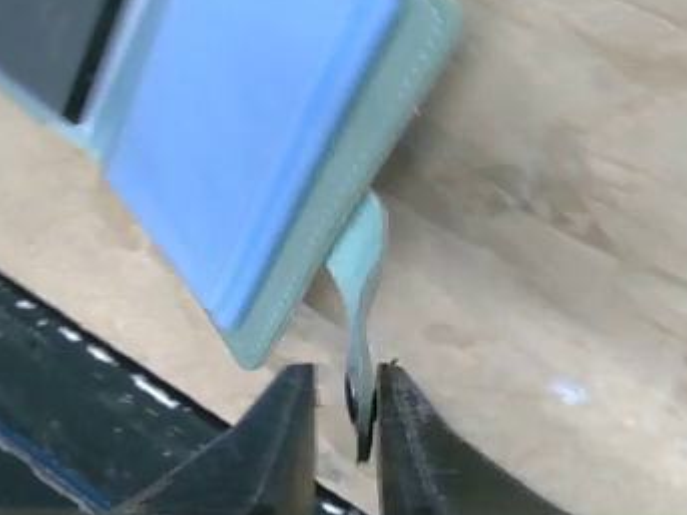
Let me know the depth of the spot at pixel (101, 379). around 26.4 centimetres
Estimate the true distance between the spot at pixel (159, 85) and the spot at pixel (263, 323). around 6.5 centimetres
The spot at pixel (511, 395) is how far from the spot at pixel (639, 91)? around 7.9 centimetres
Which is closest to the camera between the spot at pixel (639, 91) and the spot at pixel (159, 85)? the spot at pixel (639, 91)
